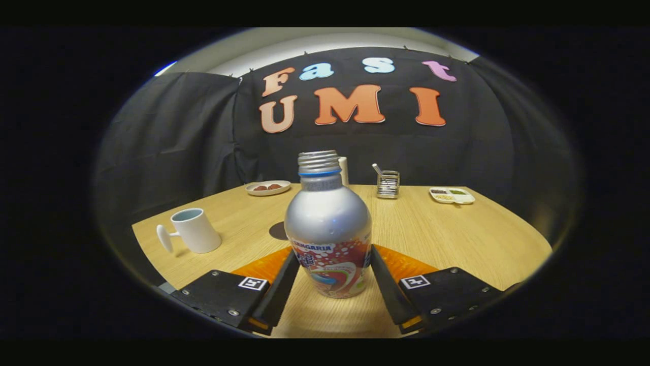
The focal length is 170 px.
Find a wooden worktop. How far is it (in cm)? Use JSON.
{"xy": [432, 234], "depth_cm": 28.2}
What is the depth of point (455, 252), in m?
0.206
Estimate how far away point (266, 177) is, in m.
1.054
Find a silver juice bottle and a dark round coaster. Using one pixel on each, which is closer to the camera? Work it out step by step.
Silver juice bottle: pixel (328, 223), depth: about 10.0 cm
Dark round coaster: pixel (278, 231), depth: about 32.8 cm
Compare the depths: 10.0 < 32.8
Closer: silver juice bottle
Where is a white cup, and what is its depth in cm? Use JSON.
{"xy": [195, 229], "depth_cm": 20.6}
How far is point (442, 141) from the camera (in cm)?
69.6
